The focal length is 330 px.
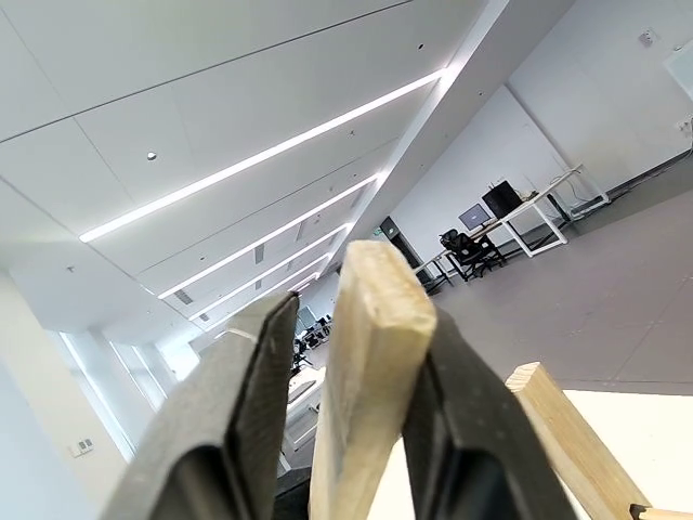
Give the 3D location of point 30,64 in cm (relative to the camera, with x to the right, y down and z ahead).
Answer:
(-139.3, -94.9, 141.1)

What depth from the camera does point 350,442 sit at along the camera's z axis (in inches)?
3.16

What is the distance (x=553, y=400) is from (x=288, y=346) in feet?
0.693

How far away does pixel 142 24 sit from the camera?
1.559 metres

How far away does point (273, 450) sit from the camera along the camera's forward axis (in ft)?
0.246

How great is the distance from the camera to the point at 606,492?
200 millimetres

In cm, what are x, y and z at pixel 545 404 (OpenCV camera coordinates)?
(13.0, 8.2, 21.4)

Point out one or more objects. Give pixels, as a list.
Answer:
- chair [471,247]

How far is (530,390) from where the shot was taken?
0.217 meters

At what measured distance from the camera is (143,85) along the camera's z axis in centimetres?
181.4

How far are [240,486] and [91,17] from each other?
209.7 centimetres

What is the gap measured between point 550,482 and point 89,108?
239.1 cm

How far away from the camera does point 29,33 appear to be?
4.297ft

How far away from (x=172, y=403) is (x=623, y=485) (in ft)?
0.897

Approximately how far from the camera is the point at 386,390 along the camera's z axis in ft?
0.232

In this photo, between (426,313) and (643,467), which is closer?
(426,313)

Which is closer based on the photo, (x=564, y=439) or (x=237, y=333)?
(x=237, y=333)

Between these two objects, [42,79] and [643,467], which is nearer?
[643,467]
